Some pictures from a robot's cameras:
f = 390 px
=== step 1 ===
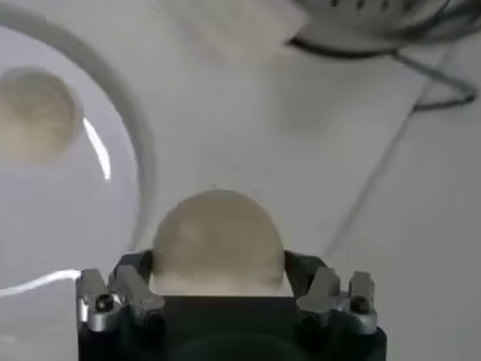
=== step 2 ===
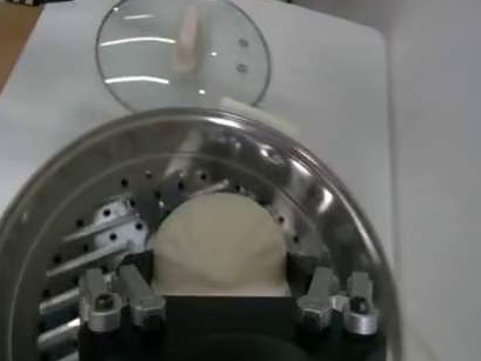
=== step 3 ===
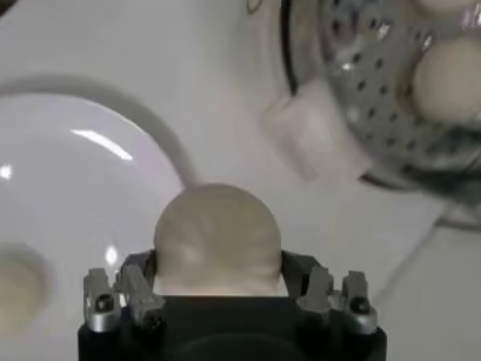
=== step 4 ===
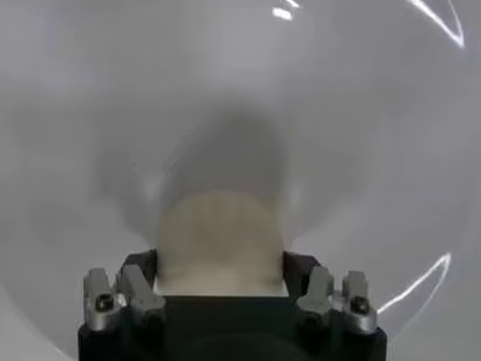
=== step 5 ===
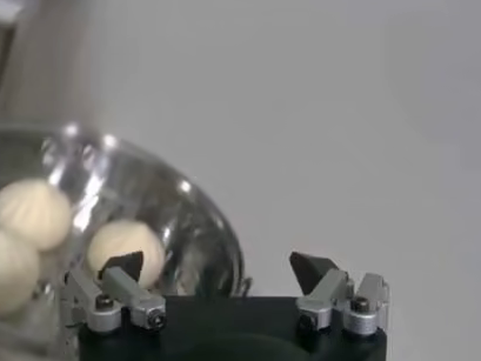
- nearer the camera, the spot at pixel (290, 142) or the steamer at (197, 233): The steamer at (197, 233).
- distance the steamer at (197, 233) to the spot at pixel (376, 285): 26.4 cm.
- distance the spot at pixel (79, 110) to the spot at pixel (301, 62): 75.6 cm.
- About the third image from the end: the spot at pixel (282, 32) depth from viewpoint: 32.9 cm.
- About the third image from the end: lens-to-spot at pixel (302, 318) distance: 15.8 cm.
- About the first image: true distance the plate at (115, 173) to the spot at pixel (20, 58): 15.7 cm.
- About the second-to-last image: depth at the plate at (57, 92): 22.5 cm.
